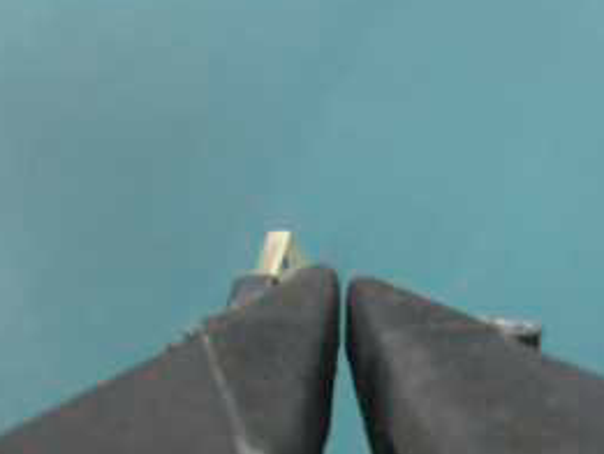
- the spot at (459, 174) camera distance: 12.5 inches.
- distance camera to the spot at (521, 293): 11.7 inches.
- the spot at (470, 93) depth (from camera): 13.2 inches.
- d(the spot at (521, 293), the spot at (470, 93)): 2.2 inches.
